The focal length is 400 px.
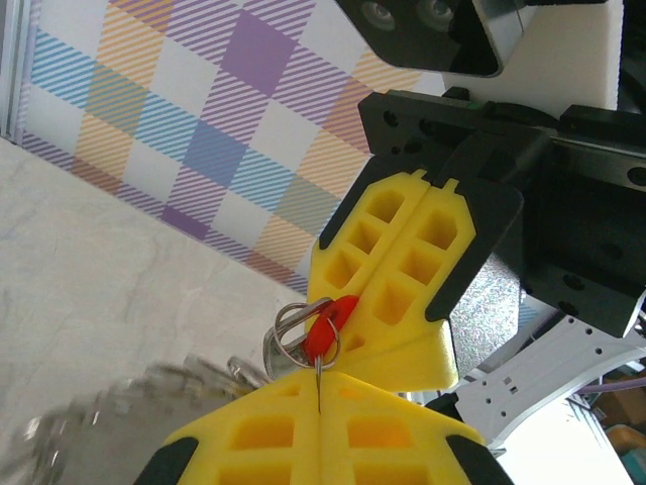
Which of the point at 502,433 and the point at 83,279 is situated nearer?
the point at 502,433

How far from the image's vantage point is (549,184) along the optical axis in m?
0.116

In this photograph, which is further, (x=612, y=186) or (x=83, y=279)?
(x=83, y=279)

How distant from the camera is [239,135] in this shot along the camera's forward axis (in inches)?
25.23

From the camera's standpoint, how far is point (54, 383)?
1.280 feet

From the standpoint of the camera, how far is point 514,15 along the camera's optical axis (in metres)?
0.085

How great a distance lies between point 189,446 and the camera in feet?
0.202

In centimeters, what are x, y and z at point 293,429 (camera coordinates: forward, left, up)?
(7.0, 0.4, -3.3)

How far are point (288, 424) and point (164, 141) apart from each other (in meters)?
0.671

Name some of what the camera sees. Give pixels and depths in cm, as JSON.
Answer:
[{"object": "key", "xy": [324, 328], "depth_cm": 10.9}]

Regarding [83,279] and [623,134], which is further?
[83,279]

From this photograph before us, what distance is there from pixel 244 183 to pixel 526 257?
1.973 ft

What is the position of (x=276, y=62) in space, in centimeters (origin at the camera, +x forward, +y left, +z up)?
(57.8, 6.0, 26.6)

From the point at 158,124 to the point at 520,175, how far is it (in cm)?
65.2

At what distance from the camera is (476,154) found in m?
0.109

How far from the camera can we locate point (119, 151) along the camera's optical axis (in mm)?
678

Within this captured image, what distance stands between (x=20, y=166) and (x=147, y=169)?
18.0 centimetres

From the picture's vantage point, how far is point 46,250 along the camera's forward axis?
500 millimetres
